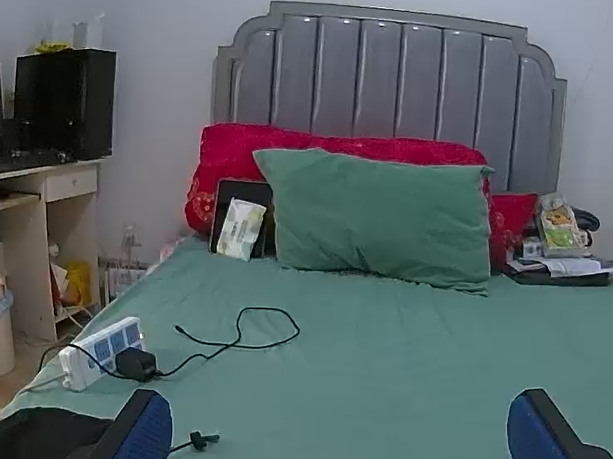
- true length of the green pillow: 61 cm
- the green pillow width (real): 31 cm
- the green bed sheet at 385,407 depth: 79 cm
- foreground pick, the power strip at 104,343 vs the green pillow: the power strip
